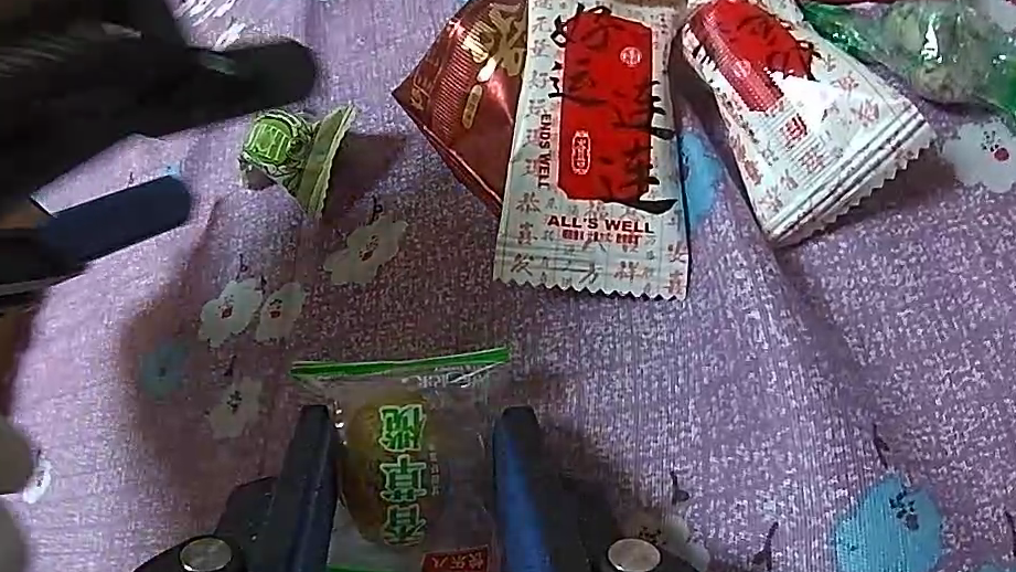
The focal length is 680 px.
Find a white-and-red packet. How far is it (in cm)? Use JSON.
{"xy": [594, 191], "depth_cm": 13.6}
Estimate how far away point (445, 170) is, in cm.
18.6
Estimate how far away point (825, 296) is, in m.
0.110
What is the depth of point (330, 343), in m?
0.173
